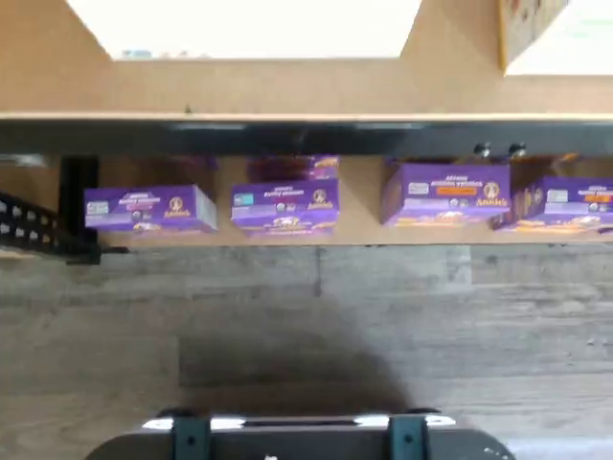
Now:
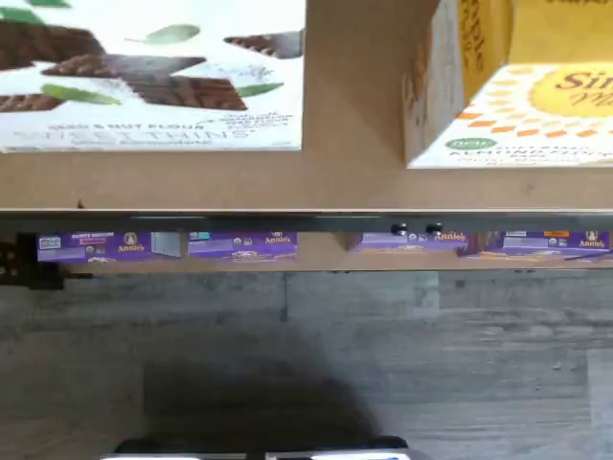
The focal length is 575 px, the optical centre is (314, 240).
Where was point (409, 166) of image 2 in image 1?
[508, 71]
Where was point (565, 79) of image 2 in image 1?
out of view
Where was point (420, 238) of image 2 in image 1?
[461, 204]
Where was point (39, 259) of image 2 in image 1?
[87, 224]
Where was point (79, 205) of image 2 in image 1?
[187, 109]
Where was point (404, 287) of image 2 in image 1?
[437, 262]
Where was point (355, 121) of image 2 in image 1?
[453, 30]
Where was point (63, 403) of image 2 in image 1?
[100, 376]
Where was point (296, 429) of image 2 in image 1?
[330, 403]
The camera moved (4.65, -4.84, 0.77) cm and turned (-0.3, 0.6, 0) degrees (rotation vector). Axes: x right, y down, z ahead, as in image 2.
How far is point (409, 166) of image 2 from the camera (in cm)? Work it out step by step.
In image 1: (508, 71)
Lens distortion: small
Without the rotation = (508, 71) rotated by (0.3, -0.6, 0) degrees = (502, 68)
Disparity in y = 68 − 166 = -98 px
Pixels from centre = 68 − 240 = -172 px
Depth = (focal length × move down − pixels from centre × move ahead) / disparity = (575 × (-4.84) − (-172) × 0.77) / (-98) = (-2783 − (-132.44)) / (-98) = -2650.56 / (-98) = 27.0 cm
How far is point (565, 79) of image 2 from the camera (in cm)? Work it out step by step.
In image 1: out of view, so can't triangulate
Depth by eye ≈ 16.2 cm
